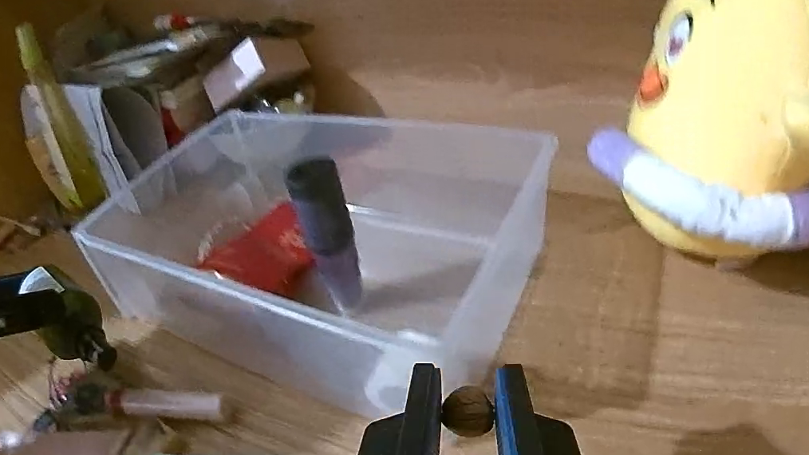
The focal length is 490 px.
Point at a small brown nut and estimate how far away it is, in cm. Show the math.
Location: (467, 408)
Edge pixels: (468, 385), (468, 437)
Apparent span = 437 − 385 = 52 px
True span ≈ 1.3 cm
Distance = focal length × true span / apparent span = 490 × 1.3 / 52 = 12.2 cm
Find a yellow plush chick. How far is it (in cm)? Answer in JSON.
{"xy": [738, 102], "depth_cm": 20.0}
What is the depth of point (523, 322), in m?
0.26
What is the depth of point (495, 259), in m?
0.19
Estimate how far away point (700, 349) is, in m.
0.23
